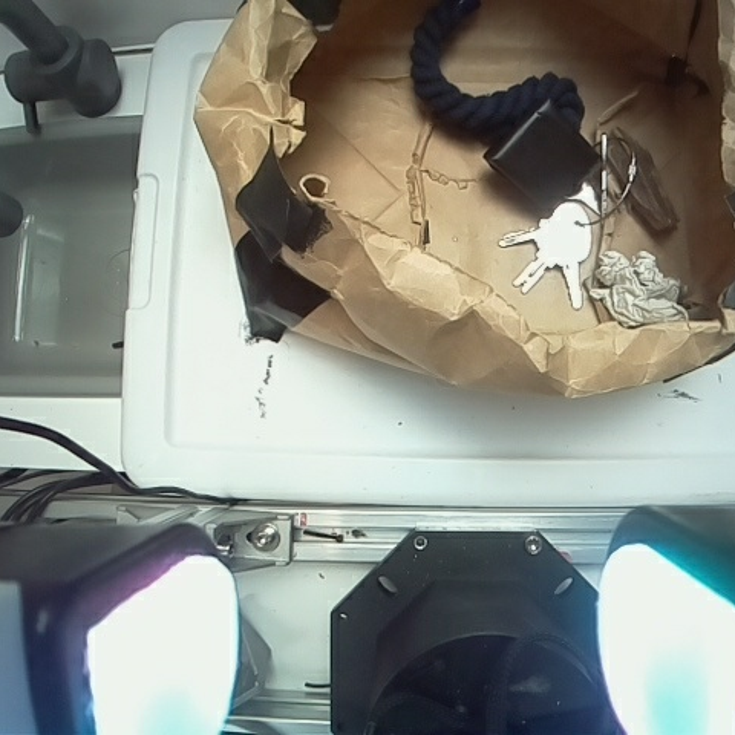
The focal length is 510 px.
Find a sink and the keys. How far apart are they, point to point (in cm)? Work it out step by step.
Sink: pixel (29, 261), depth ≈ 30.3 cm
Keys: pixel (556, 251), depth ≈ 29.5 cm
Offset in the image plane ≈ 32.6 cm
Depth offset = 30.3 − 29.5 = 0.8 cm
Distance = √(offset in the image plane² + depth offset²) = √(32.6² + 0.8²) = 32.6 cm
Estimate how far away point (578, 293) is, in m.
0.295
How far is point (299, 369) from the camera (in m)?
0.292
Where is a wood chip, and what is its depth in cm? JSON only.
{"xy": [643, 182], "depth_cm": 28.8}
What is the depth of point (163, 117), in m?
0.304
